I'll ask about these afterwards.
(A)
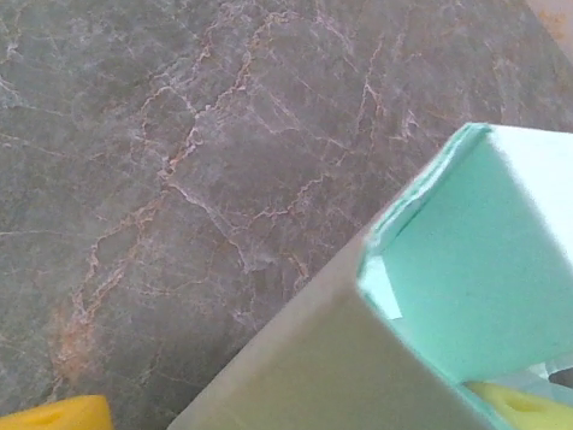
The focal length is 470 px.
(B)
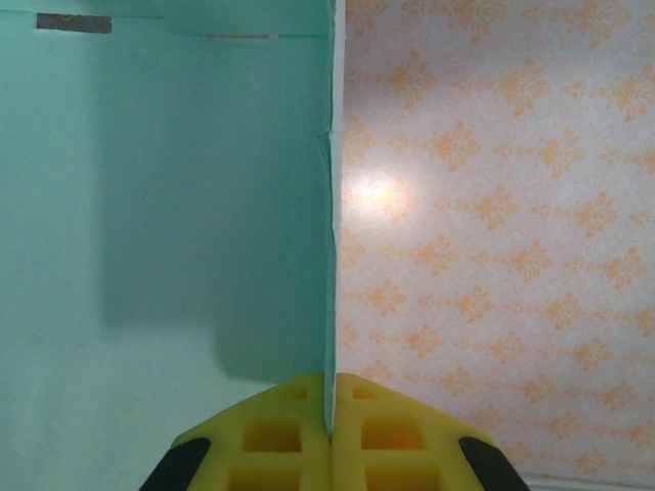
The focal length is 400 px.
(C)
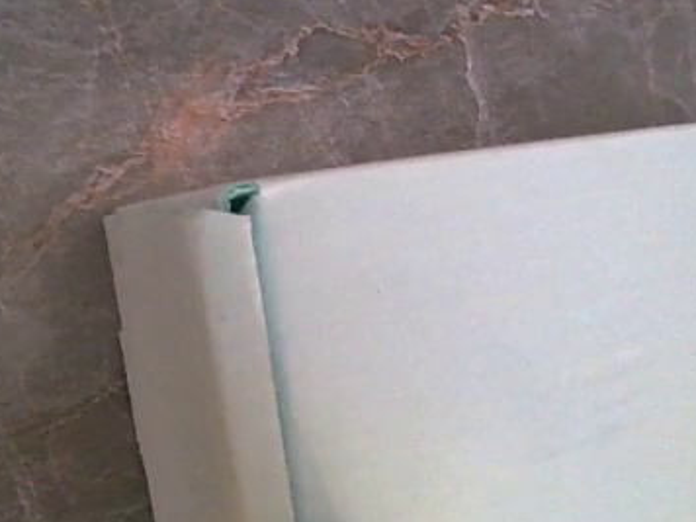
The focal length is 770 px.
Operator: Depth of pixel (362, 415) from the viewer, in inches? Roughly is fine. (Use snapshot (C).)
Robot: 4 inches
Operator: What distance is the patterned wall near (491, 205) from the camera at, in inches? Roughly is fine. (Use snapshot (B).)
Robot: 20 inches
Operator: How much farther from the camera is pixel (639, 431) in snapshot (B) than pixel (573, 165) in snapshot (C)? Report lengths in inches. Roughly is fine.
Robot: 20 inches
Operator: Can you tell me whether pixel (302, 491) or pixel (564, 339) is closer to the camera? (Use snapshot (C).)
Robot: pixel (302, 491)
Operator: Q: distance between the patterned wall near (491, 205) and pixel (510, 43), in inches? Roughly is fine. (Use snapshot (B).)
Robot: 7 inches
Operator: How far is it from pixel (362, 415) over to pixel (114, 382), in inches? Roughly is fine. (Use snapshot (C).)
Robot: 2 inches
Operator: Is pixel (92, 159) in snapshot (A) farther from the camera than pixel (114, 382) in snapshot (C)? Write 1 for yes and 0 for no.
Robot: 1
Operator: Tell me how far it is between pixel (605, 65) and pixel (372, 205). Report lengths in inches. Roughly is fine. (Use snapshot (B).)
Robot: 12 inches
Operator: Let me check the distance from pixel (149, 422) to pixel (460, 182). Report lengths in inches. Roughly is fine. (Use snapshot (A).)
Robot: 4 inches
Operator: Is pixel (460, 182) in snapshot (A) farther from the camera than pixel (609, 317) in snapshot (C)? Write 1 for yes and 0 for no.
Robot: 0
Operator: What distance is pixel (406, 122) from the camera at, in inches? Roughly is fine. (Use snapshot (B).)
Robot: 18 inches
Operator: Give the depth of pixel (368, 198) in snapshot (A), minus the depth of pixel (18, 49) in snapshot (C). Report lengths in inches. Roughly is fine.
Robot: 4 inches
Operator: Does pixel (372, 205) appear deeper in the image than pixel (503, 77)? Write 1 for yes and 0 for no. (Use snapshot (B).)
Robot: 1
